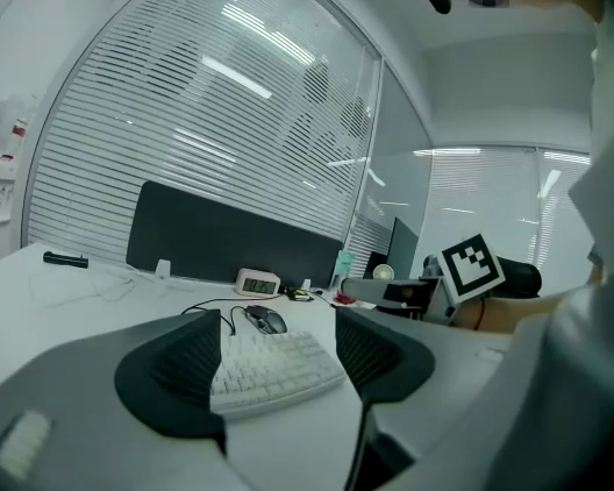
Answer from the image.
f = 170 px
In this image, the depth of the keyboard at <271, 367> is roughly 25.5 centimetres.
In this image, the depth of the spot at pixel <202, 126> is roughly 40.2 centimetres.
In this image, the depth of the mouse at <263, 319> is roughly 38.6 centimetres.
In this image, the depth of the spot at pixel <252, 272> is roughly 53.0 centimetres.
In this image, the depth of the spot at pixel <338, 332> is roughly 10.0 centimetres.
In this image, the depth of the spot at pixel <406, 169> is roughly 129.5 centimetres.
